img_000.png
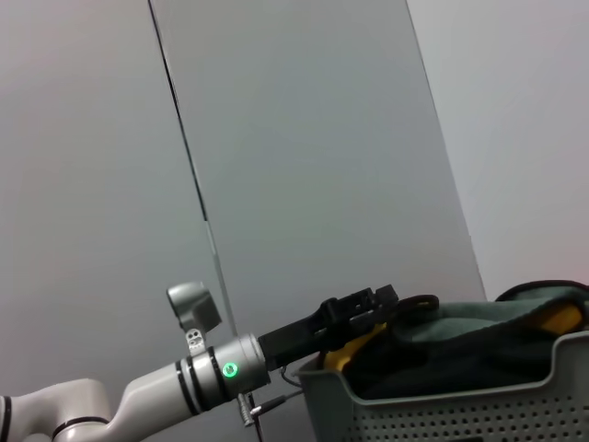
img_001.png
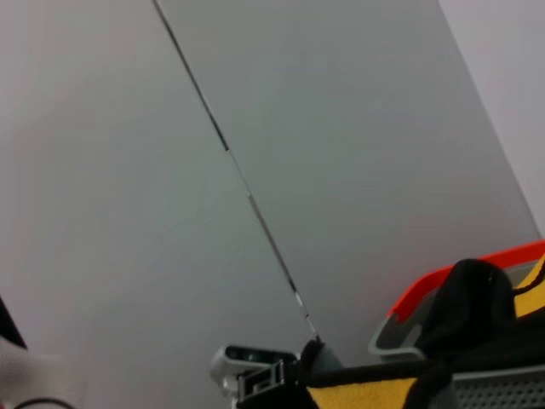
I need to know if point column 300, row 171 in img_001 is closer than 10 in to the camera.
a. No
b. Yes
a
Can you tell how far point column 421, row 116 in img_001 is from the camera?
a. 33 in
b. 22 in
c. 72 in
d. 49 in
a
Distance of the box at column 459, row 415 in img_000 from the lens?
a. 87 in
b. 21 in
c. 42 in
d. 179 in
b
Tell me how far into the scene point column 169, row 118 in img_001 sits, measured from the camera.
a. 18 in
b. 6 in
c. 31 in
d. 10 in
c
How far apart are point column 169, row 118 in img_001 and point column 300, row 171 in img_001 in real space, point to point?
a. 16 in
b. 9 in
b
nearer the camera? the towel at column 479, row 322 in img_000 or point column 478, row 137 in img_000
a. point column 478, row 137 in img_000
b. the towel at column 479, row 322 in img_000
b
